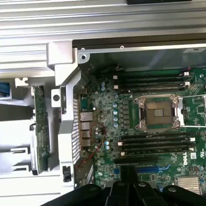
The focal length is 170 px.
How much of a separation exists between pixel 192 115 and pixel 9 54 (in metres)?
0.432

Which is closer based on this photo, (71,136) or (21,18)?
(71,136)

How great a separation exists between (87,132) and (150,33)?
0.263m

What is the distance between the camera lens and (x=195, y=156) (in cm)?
34.1

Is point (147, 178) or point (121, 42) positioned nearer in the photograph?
point (121, 42)

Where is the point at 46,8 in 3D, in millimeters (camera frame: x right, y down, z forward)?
(-132, -224, 404)

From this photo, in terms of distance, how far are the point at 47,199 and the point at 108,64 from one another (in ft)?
1.033

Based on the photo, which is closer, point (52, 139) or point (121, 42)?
point (121, 42)

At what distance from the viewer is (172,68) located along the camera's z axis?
1.125ft

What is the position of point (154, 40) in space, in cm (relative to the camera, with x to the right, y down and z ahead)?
(6.5, -8.0, 21.1)

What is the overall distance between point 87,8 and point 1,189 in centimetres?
45.7

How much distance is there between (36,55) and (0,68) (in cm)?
8.8

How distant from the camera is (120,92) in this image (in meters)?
0.356

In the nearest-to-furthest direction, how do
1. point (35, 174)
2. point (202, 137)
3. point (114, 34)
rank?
1. point (35, 174)
2. point (202, 137)
3. point (114, 34)

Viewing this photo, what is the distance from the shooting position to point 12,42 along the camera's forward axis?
0.403m

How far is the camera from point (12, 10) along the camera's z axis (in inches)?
16.10

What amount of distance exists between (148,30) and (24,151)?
38.2 cm

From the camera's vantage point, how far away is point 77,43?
215mm

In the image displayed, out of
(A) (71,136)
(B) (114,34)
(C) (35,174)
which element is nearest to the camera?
(A) (71,136)

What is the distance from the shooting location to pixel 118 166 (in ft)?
1.150

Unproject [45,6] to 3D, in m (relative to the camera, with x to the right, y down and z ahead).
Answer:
(-0.135, -0.227, 0.404)

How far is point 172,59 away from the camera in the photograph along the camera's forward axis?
0.932 feet

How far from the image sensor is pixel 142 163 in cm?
34.7
